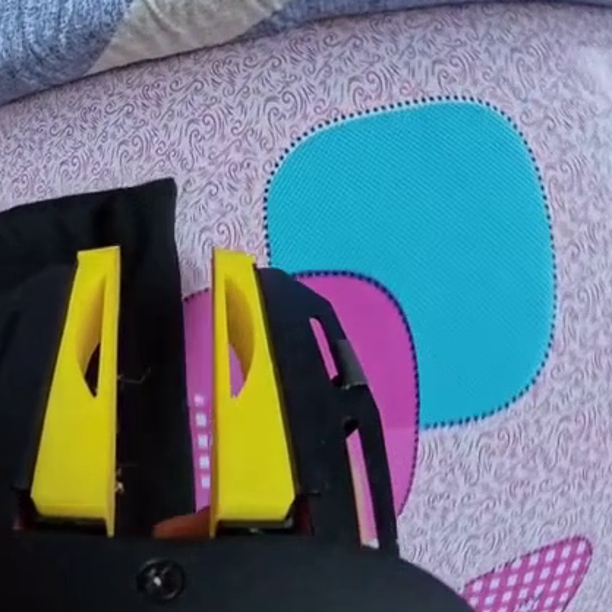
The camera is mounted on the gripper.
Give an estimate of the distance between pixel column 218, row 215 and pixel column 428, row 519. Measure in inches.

8.4 inches

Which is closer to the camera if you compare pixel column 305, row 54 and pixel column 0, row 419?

Pixel column 0, row 419

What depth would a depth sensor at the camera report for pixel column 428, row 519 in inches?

9.1 inches

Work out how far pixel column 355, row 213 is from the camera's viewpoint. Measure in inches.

8.5 inches

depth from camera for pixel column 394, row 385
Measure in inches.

8.9 inches

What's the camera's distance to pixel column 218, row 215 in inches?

8.7 inches

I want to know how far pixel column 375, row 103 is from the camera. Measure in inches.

8.3 inches

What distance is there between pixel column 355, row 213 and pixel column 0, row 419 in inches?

7.5 inches

